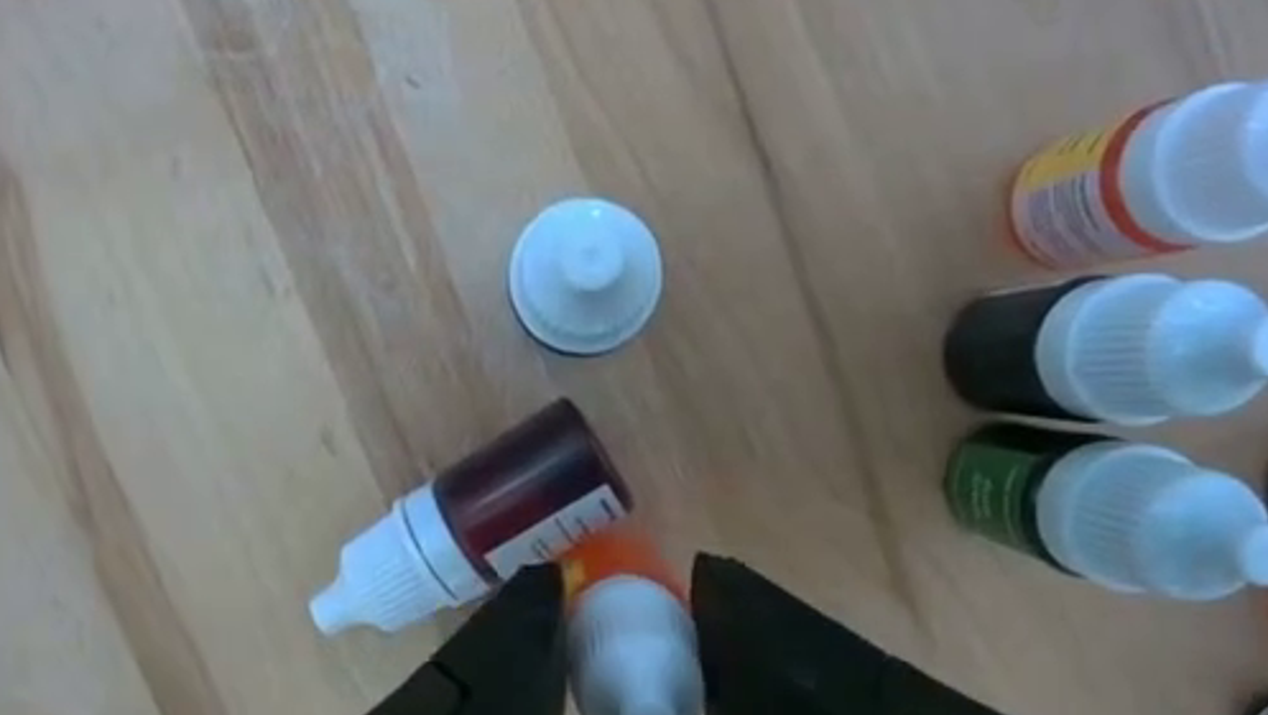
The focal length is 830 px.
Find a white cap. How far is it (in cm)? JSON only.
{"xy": [585, 261], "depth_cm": 8.5}
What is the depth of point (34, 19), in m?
0.121
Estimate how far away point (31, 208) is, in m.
0.123
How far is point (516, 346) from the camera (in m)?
0.125
